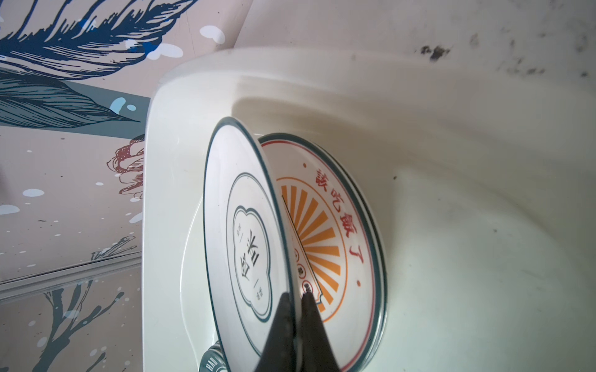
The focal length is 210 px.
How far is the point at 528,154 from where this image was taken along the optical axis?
8.8 cm

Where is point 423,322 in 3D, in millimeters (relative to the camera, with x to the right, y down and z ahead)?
(71, 74, 118)

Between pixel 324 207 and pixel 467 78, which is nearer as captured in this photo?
pixel 467 78

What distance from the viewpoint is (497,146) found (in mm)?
95

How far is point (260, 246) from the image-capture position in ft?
0.462

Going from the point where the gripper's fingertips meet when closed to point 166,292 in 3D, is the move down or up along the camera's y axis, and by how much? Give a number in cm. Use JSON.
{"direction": "down", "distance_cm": 7.9}

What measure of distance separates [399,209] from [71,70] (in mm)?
350

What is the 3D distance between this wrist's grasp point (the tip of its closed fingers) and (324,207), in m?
0.068

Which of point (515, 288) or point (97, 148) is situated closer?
point (515, 288)

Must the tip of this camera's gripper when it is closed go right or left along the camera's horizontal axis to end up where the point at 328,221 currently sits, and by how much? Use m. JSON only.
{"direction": "right", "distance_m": 0.023}

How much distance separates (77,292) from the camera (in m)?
0.603

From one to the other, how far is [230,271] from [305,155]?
114 mm

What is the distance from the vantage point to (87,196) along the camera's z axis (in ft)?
1.314

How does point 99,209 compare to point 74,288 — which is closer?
point 99,209

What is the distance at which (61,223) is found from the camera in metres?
0.437

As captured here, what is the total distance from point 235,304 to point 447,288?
0.153 metres

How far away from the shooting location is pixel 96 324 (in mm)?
595

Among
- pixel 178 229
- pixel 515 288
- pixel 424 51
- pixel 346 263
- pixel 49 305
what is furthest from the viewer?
pixel 49 305

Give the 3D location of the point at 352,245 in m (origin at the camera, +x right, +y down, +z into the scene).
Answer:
(0.035, 0.037, 0.133)

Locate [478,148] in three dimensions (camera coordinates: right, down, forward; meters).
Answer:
(0.086, -0.015, 0.099)

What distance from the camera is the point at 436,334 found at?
113mm

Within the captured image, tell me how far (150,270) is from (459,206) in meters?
0.299

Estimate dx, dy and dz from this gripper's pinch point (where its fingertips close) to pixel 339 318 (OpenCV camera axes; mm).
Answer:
(31, 39, 52)

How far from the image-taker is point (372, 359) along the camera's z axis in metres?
0.139

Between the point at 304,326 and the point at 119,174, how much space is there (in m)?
0.457

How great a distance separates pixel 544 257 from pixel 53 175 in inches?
21.65

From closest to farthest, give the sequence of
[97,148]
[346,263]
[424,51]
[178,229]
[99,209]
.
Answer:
[424,51] → [346,263] → [178,229] → [97,148] → [99,209]
